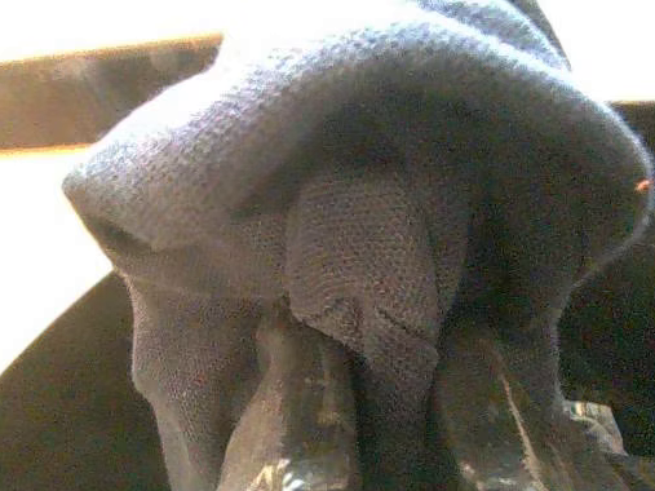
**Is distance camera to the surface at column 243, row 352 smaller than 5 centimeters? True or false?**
false

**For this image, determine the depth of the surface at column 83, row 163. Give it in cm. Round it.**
7 centimeters

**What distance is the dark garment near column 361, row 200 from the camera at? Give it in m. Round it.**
0.07 meters

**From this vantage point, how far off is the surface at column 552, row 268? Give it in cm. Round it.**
8 centimeters

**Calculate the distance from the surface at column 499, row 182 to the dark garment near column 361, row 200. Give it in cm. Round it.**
2 centimeters

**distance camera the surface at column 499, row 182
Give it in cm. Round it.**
7 centimeters

